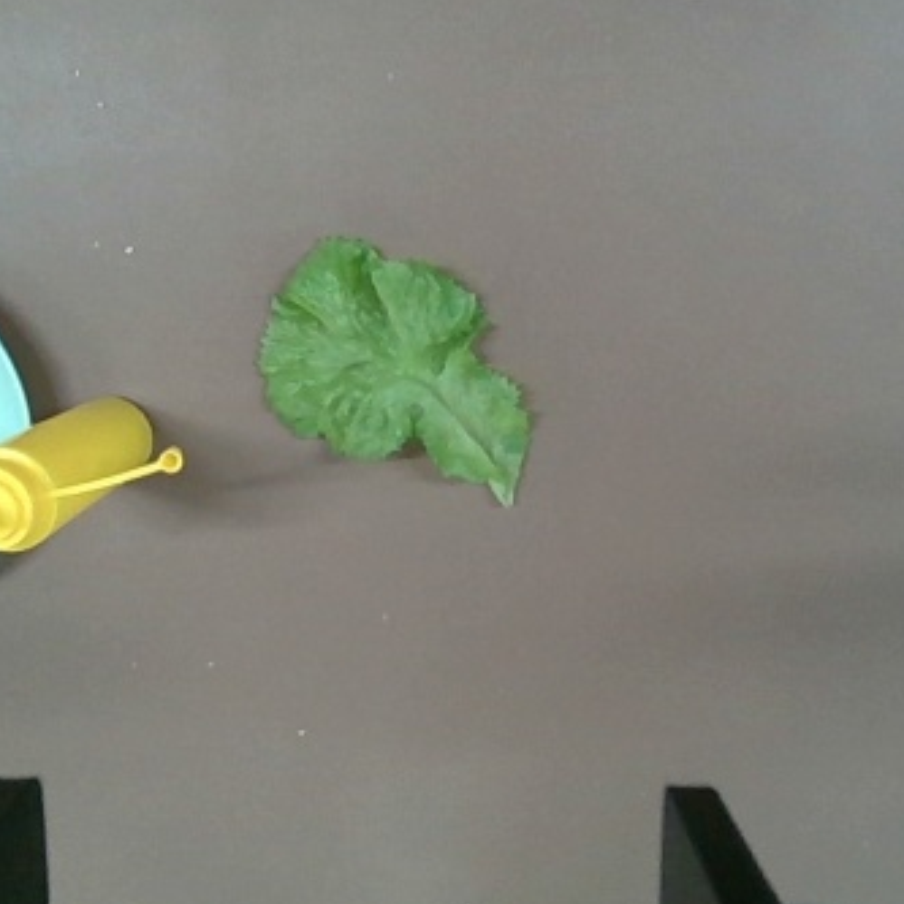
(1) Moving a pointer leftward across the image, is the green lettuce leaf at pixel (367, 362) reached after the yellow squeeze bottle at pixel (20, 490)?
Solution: No
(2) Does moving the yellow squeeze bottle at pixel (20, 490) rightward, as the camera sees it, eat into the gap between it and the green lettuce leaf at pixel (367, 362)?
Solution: Yes
